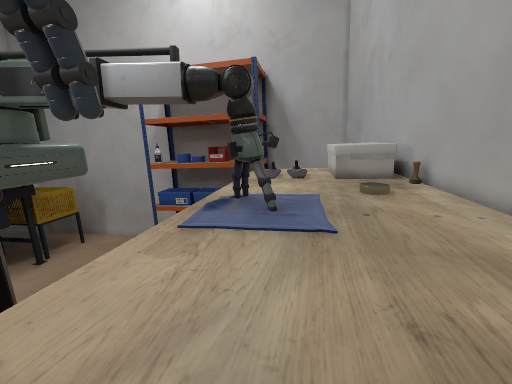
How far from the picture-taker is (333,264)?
277 millimetres

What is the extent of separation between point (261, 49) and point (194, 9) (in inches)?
27.92

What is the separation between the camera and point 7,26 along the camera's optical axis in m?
0.153

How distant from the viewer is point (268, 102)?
2.185 m

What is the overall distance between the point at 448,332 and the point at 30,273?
9.174 feet

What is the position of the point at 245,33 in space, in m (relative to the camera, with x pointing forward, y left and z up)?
(2.105, 0.092, 1.385)

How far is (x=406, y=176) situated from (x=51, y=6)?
967 mm

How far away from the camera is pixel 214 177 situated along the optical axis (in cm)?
243.7

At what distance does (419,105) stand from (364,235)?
63.0cm

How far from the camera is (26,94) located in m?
0.496

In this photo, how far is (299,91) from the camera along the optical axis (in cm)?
211.5

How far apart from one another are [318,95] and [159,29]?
159.9 centimetres

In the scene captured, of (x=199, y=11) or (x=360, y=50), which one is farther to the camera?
(x=199, y=11)

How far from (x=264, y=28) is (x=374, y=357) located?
2435mm

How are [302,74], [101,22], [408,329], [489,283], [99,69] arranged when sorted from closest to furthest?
[408,329] < [489,283] < [99,69] < [302,74] < [101,22]

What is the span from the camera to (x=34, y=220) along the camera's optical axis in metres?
2.182

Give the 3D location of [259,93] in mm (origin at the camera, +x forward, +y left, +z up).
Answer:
(2185, -32, 893)

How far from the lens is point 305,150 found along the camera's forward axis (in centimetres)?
220.7

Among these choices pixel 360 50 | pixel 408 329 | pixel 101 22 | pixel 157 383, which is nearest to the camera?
pixel 157 383

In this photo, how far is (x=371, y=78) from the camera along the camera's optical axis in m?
1.307

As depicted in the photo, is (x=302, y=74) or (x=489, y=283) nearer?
(x=489, y=283)

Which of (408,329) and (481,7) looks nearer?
(408,329)

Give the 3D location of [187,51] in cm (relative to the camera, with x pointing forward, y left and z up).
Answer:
(223.5, 63.5, 130.3)
